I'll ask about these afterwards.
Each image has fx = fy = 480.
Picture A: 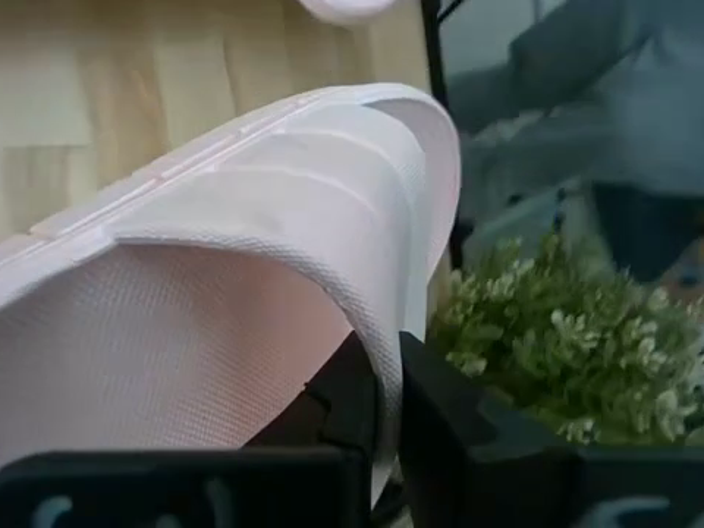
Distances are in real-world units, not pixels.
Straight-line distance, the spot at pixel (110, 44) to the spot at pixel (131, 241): 23 cm.
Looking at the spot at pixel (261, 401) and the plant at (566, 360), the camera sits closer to the spot at pixel (261, 401).
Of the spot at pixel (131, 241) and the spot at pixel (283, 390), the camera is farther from the spot at pixel (283, 390).
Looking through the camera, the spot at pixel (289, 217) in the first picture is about 8 cm away.
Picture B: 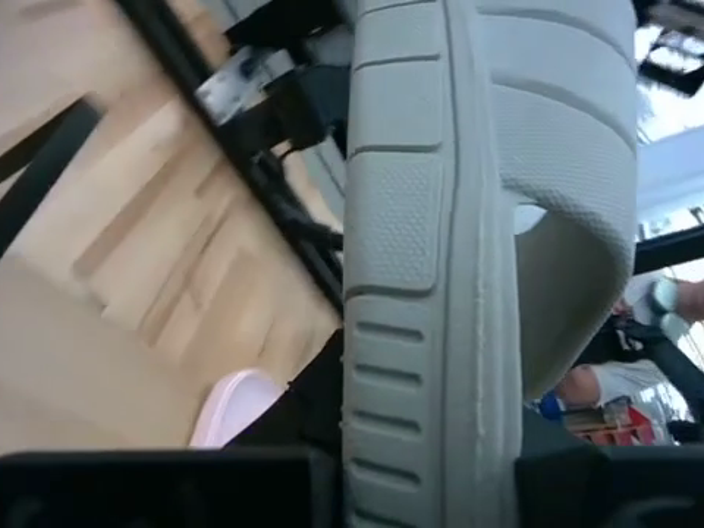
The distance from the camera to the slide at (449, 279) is 6 cm.
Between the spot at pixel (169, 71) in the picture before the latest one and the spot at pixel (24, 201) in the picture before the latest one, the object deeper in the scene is the spot at pixel (169, 71) in the picture before the latest one.
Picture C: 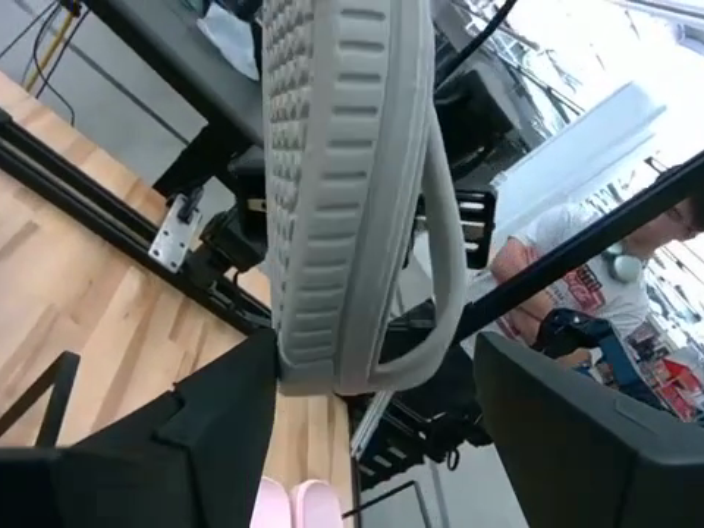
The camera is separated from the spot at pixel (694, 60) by 384 cm.
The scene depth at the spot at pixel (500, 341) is 10 cm.
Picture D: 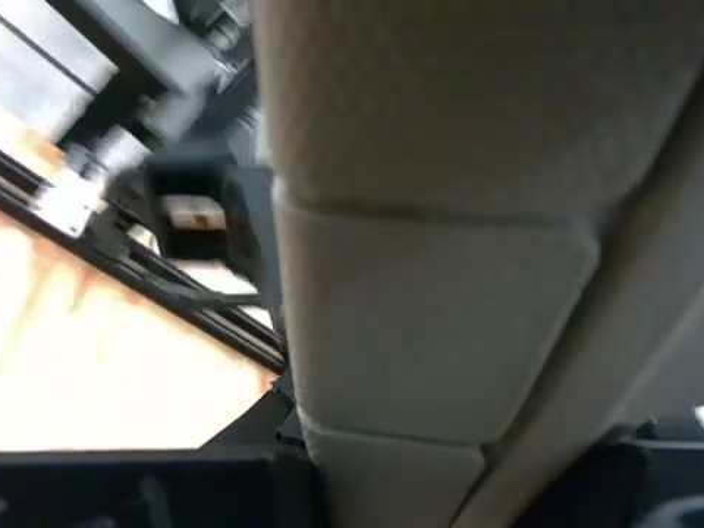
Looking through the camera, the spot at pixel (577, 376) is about 6 cm away.
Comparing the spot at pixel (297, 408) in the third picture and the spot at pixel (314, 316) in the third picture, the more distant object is the spot at pixel (297, 408) in the third picture.
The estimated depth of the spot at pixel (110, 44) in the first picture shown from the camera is 25 cm.
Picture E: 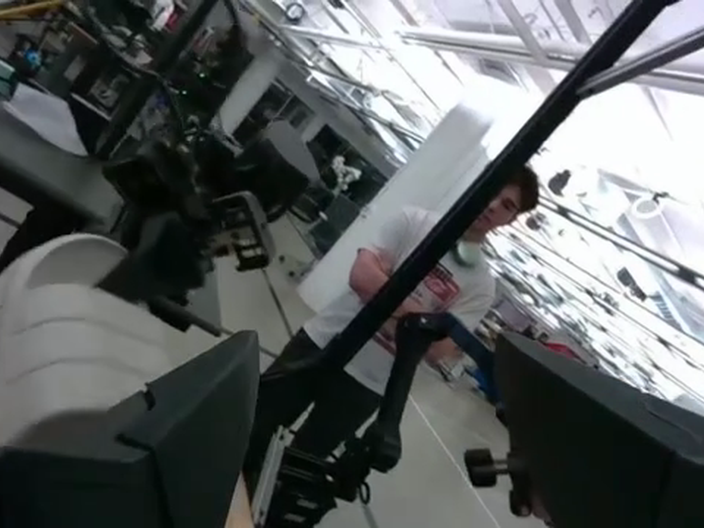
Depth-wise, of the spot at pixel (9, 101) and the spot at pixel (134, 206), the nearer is the spot at pixel (134, 206).
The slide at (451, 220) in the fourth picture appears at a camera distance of 5 cm.
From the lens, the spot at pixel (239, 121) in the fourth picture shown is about 56 cm away.
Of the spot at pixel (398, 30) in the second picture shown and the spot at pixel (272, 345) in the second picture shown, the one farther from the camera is the spot at pixel (272, 345) in the second picture shown.
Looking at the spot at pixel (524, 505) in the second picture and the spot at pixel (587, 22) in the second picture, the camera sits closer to the spot at pixel (524, 505) in the second picture.
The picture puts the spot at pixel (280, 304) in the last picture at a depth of 422 cm.
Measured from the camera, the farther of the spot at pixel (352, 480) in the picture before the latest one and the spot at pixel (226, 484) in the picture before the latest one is the spot at pixel (352, 480) in the picture before the latest one.
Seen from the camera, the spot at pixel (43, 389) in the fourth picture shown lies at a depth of 46 cm.
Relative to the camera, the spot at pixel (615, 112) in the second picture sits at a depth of 8 cm.
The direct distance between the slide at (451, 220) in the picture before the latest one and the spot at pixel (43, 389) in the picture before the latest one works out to 53 cm.
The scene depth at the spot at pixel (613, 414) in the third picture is 7 cm.
